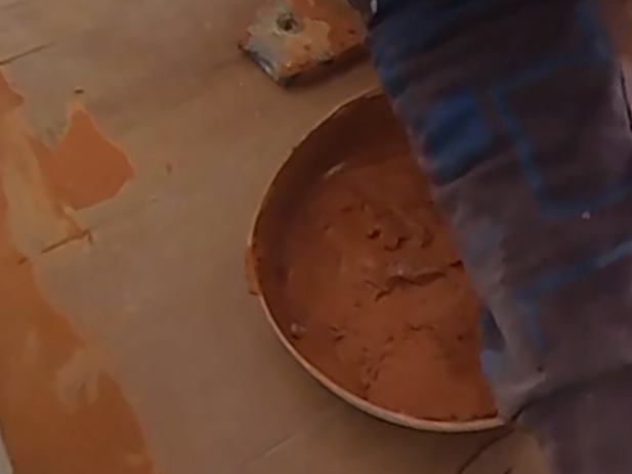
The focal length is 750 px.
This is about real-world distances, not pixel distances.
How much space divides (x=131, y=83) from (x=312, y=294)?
0.19 metres

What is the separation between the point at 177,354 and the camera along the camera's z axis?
1.236 feet

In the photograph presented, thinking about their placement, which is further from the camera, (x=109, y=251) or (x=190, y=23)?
(x=190, y=23)

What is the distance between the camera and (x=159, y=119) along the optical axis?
1.472ft

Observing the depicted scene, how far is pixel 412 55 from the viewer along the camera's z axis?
0.29m

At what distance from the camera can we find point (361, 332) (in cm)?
37.3

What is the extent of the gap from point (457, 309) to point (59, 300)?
7.92 inches

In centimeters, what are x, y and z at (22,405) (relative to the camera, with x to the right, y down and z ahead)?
(-13.7, 7.7, 36.6)

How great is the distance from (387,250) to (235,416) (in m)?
0.11

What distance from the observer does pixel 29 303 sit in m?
0.39

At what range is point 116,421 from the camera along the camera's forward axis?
36.0 centimetres

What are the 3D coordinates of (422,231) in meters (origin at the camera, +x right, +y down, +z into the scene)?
(0.056, -0.004, 0.396)

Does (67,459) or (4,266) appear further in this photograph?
(4,266)

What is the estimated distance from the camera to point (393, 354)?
0.37m

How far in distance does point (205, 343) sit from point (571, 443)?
195mm

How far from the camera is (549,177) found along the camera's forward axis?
260 mm

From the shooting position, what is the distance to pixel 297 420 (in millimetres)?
361

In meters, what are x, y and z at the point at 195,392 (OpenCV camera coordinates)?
(-0.057, 0.071, 0.368)

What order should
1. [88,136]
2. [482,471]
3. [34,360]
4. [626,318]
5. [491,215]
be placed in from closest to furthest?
1. [626,318]
2. [491,215]
3. [482,471]
4. [34,360]
5. [88,136]

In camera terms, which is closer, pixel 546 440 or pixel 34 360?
pixel 546 440

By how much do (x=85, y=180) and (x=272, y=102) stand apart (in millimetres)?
118

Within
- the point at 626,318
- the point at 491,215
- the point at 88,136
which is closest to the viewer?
the point at 626,318

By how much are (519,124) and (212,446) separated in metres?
0.20
